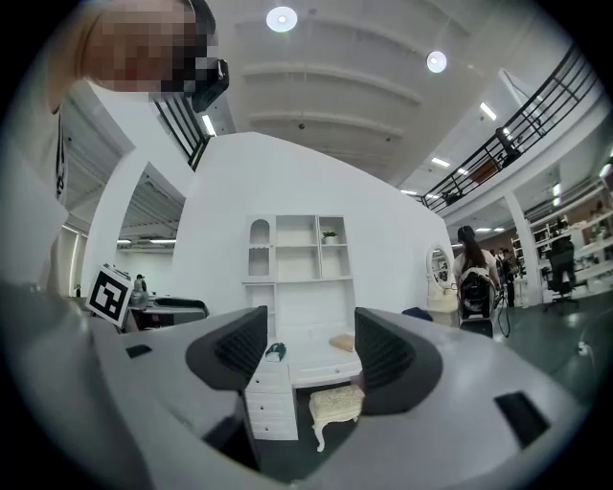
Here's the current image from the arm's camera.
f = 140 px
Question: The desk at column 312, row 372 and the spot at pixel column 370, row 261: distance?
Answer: Approximately 4.2 feet

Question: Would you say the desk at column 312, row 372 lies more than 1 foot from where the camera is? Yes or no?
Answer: Yes

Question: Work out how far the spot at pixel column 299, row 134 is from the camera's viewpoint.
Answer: Approximately 15.2 feet

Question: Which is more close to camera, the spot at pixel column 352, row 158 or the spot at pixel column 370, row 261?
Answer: The spot at pixel column 370, row 261

